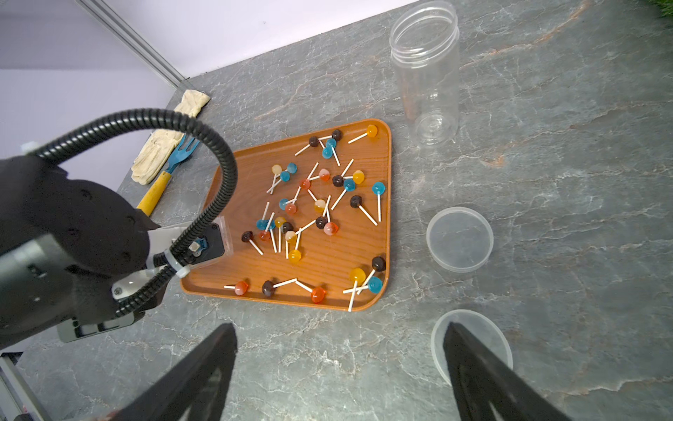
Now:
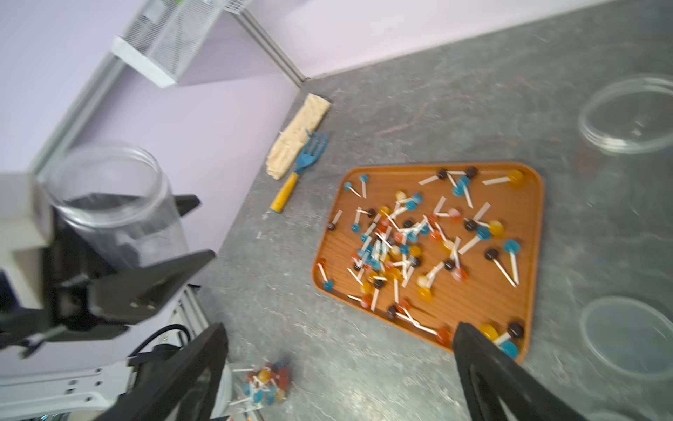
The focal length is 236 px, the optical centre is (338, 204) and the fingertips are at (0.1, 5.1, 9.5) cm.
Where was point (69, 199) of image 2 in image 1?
out of view
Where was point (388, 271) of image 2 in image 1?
[264, 247]
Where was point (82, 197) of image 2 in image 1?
out of view
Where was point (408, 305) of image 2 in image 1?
[284, 275]
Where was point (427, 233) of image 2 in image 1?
[302, 199]
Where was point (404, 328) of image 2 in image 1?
[283, 302]
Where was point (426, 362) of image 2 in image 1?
[305, 331]
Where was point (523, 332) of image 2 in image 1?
[385, 264]
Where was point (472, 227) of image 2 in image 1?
[340, 182]
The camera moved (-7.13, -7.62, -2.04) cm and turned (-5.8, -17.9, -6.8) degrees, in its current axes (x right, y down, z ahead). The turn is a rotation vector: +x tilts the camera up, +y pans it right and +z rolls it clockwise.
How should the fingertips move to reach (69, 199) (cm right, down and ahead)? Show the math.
Same point in image 1: out of view, so can't triangulate
Depth ≈ 13.2 cm
Right of the camera = (x - centre x) · depth / focal length = (69 - 338) · 13.2 / 236 = -15.0 cm
Down from the camera = (y - centre y) · depth / focal length = (199 - 204) · 13.2 / 236 = -0.3 cm
Offset = (right, down, depth) - fingertips = (-15.0, -0.3, 13.2) - (0.1, 5.1, 9.5) = (-15.1, -5.4, 3.7) cm
Between the fingers? no
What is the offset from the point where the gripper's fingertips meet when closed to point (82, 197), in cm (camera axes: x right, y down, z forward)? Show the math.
Same point in image 1: out of view, so can't triangulate
Depth ≈ 13.5 cm
Right of the camera = (x - centre x) · depth / focal length = (82 - 338) · 13.5 / 236 = -14.6 cm
Down from the camera = (y - centre y) · depth / focal length = (197 - 204) · 13.5 / 236 = -0.4 cm
Offset = (right, down, depth) - fingertips = (-14.6, -0.4, 13.5) - (0.1, 5.1, 9.5) = (-14.7, -5.5, 4.0) cm
Between the fingers? no
